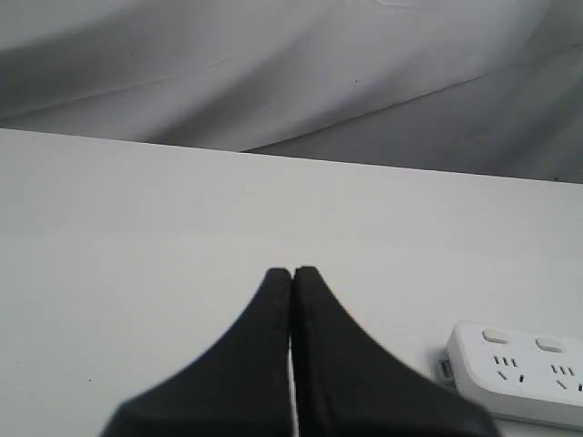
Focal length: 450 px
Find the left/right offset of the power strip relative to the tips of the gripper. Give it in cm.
Just about 16.3 centimetres right.
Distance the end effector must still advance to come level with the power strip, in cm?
16.1 centimetres ahead.
